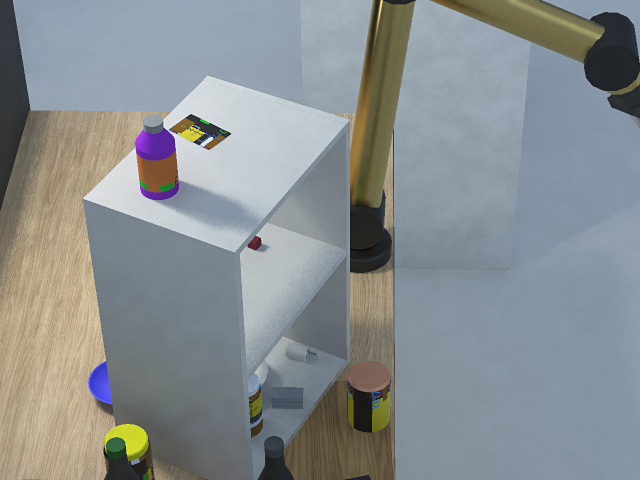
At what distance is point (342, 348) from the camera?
2.85 meters

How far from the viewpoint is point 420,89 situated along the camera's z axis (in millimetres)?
3802

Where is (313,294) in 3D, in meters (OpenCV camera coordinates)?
(-0.011, 0.090, 2.615)

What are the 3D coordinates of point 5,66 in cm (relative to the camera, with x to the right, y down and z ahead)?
(-64.4, -35.5, 324.6)

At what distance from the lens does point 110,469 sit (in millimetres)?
2450

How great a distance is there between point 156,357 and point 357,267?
2.055ft

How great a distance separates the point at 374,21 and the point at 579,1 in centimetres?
256.7

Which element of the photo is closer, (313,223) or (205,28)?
(313,223)

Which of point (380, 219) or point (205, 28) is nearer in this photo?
point (380, 219)

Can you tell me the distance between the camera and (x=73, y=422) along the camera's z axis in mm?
2776

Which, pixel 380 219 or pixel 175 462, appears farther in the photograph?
pixel 380 219

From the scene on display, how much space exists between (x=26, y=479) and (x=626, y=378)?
1.74 metres

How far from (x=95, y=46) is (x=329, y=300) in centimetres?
242.5

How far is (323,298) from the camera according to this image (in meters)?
2.79

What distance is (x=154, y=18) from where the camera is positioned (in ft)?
16.75

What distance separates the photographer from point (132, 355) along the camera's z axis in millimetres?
2562

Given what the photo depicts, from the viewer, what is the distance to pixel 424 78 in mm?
3780
